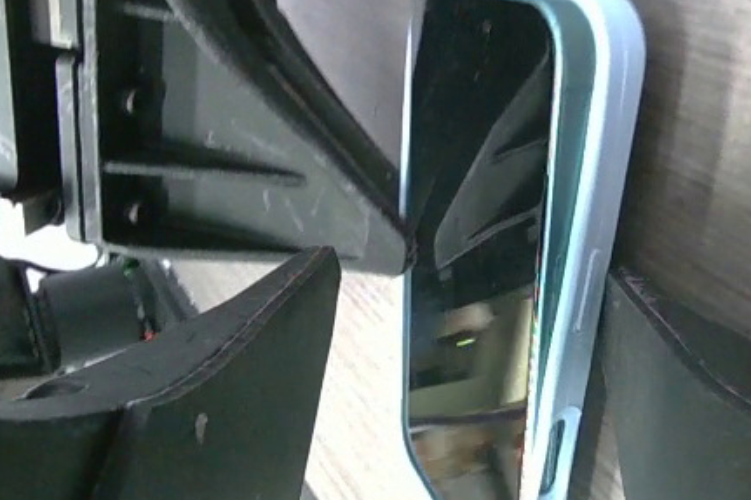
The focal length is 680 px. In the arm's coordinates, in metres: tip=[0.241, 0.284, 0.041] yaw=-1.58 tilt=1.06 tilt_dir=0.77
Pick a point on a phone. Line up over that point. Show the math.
Phone: pixel (525, 60)
Going straight down, the gripper lands at: (504, 261)
Gap right in the image ≈ 0.005 m
Gap up in the image ≈ 0.046 m
Image right, in the arm's axes = (cos(yaw), sin(yaw)) = (cos(-1.58), sin(-1.58)) = (-0.009, -1.000)
Image up, in the arm's axes = (-sin(yaw), cos(yaw)) = (1.000, -0.009)
Move = gap right · image right + gap up · image up = 0.005 · (-0.009, -1.000) + 0.046 · (1.000, -0.009) = (0.046, -0.005) m
Target = tip + move = (0.241, 0.284) + (0.046, -0.005) = (0.287, 0.279) m
Length of the move = √(0.046² + (-0.005)²) = 0.046 m
Lined up to begin with (within 0.02 m)? 0.046 ≥ 0.02, so no
